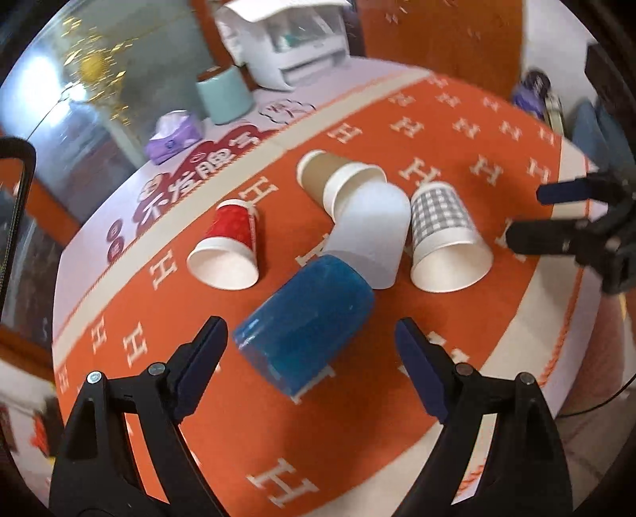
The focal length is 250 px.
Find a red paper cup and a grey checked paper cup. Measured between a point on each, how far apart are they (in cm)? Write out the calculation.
Red paper cup: at (231, 247), depth ≈ 21.0 cm
Grey checked paper cup: at (445, 235), depth ≈ 16.4 cm
Gap in the image plane ≈ 17.2 cm
Depth gap = 21.0 - 16.4 = 4.6 cm
Distance = √(gap in the image plane² + depth gap²) = √(17.2² + 4.6²) = 17.8 cm
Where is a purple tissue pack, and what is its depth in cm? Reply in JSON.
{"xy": [173, 135], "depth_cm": 44.3}
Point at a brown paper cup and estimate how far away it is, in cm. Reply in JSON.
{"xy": [334, 175], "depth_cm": 22.2}
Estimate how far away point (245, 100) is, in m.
0.479
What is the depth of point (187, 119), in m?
0.449
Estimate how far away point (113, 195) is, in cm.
48.5
